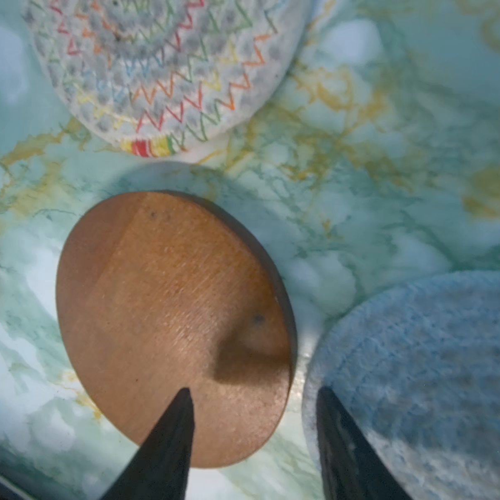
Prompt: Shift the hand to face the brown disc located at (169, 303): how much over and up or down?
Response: Left 2.9 cm; up 2.3 cm

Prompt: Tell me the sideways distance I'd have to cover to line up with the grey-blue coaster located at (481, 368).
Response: Right 6.6 cm

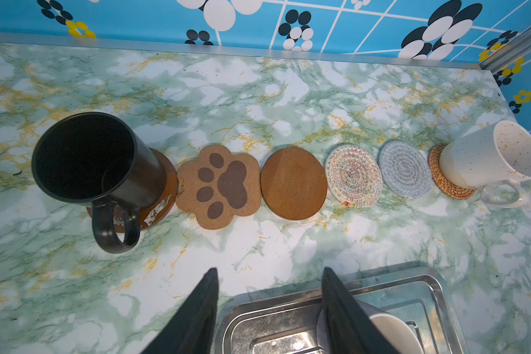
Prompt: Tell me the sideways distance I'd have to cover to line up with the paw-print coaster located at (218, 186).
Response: Left 7.1 cm

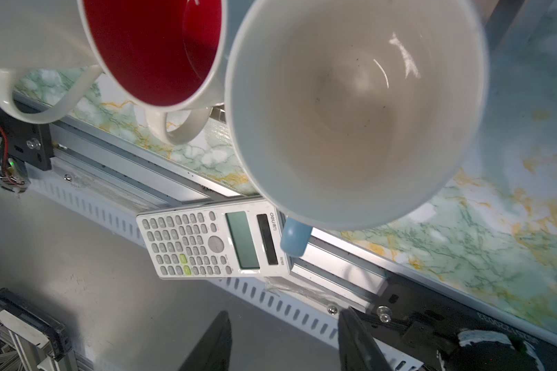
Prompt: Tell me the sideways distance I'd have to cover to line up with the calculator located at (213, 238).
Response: Left 6.4 cm

